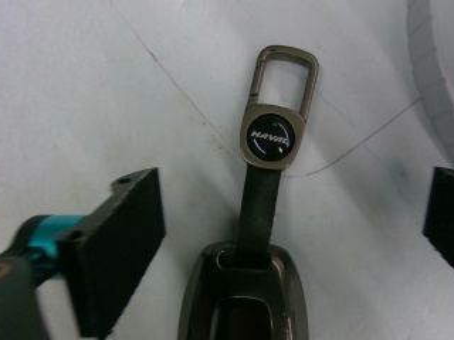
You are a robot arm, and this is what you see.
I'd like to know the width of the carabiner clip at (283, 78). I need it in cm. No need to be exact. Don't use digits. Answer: Two centimetres.
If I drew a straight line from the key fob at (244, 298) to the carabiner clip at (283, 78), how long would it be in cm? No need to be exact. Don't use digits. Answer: Seven centimetres.
